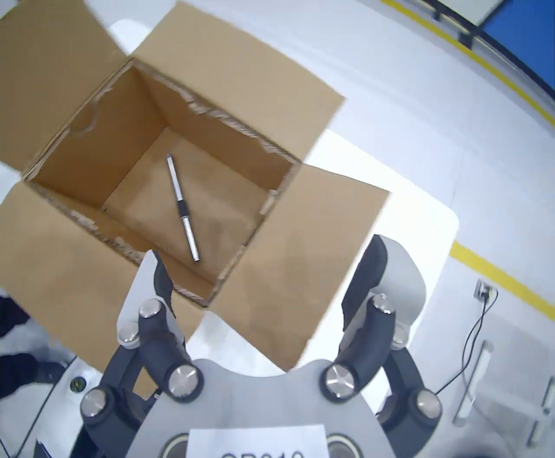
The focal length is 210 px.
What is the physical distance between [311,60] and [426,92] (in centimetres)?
81.2

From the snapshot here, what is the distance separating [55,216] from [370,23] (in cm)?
208.9

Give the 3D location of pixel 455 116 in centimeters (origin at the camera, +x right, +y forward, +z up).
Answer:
(127.0, 133.1, 75.9)

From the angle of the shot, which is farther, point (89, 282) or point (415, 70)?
point (415, 70)

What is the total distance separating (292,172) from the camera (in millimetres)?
290

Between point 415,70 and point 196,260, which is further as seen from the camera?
point 415,70

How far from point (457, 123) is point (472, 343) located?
1.374 metres

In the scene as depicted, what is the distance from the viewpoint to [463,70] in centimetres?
141.1

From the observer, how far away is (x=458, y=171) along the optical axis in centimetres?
126.3

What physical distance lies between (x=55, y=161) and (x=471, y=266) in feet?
5.756

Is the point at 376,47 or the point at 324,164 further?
the point at 376,47

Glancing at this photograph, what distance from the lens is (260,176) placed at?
0.395 metres

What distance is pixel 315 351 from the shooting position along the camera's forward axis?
410mm

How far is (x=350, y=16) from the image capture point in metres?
1.365

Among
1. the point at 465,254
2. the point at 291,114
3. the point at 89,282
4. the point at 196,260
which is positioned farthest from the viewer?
the point at 465,254

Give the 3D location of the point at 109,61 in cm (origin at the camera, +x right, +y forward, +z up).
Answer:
(-22.6, 27.3, 23.3)

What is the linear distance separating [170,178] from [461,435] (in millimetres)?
1784

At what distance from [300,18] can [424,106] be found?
3.345ft

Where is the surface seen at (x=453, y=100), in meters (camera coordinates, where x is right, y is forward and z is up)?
(1.286, 1.350, 0.886)

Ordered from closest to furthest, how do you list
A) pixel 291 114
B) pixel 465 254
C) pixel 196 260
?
pixel 291 114 < pixel 196 260 < pixel 465 254

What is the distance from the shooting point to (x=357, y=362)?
64 millimetres

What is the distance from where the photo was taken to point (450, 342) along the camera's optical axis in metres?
1.042

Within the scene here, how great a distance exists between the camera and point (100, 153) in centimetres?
33.8
